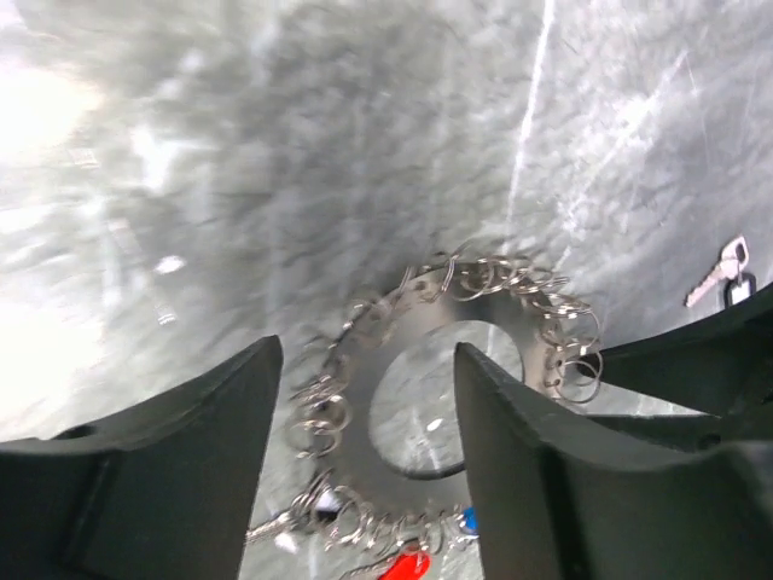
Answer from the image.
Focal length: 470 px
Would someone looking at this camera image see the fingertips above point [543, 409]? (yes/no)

Yes

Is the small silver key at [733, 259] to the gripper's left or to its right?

right

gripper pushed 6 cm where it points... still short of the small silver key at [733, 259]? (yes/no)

Yes

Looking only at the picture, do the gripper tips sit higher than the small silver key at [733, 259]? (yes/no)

No

